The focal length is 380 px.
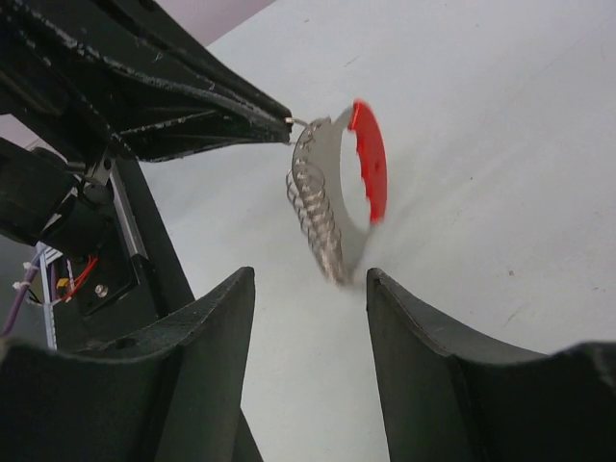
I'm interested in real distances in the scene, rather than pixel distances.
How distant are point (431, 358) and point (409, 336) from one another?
0.015 m

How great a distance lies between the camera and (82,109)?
159mm

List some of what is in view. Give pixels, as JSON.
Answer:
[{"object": "silver rings", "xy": [313, 206]}]

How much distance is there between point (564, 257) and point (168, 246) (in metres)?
0.393

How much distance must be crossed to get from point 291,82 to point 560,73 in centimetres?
31.3

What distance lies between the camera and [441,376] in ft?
0.201

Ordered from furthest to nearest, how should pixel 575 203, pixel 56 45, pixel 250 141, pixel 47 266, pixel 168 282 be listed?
pixel 47 266, pixel 168 282, pixel 575 203, pixel 250 141, pixel 56 45

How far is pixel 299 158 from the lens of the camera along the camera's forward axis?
8.14 inches

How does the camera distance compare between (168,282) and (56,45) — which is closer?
(56,45)

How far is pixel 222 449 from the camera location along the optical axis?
97 millimetres

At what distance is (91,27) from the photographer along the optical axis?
134mm

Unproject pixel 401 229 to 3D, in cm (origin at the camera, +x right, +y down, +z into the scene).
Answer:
(8.3, -0.4, 35.2)

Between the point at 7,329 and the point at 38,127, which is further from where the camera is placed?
the point at 7,329

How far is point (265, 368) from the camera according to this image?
1.071ft

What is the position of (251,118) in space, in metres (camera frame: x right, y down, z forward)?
(-0.029, -0.054, 0.178)

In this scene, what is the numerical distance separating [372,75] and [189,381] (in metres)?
0.465

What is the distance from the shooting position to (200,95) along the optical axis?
6.40 inches

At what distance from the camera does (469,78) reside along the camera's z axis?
1.370 ft
